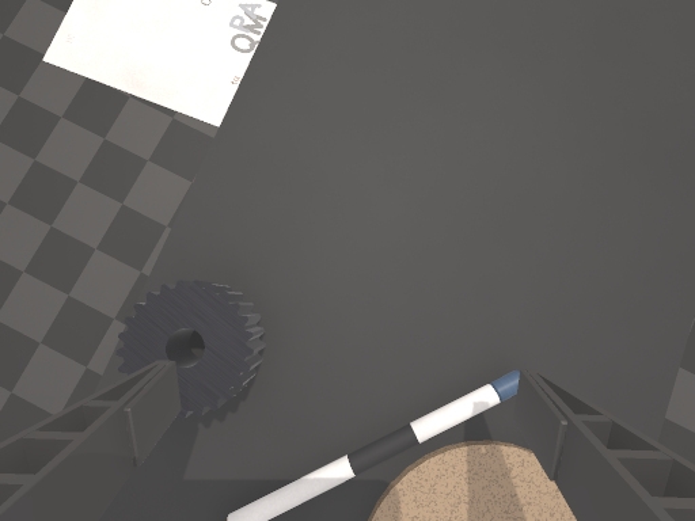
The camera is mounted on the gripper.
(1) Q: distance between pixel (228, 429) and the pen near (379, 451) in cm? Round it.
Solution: about 6 centimeters
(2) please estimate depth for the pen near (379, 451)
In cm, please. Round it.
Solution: about 13 centimeters
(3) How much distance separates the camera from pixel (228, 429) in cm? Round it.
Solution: about 14 centimeters
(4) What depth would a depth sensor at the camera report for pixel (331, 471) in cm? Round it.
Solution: about 13 centimeters
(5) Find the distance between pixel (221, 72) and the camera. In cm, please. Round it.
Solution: about 15 centimeters
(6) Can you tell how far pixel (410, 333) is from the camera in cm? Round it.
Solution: about 14 centimeters
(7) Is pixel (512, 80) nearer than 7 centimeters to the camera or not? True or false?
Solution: false
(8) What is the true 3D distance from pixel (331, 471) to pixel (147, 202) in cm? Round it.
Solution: about 12 centimeters
